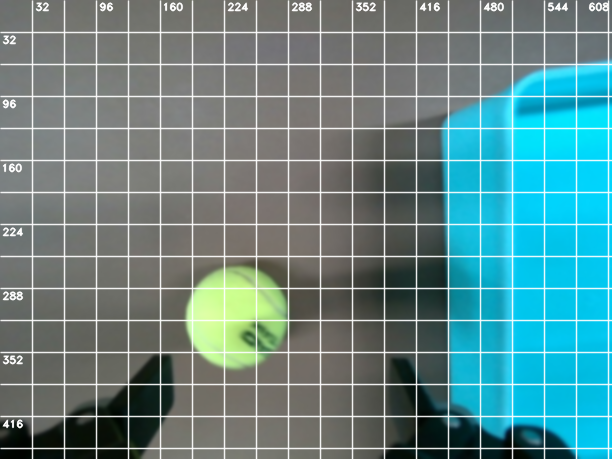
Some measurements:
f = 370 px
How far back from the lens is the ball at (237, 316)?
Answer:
21 cm
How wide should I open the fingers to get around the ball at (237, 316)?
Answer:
6 cm
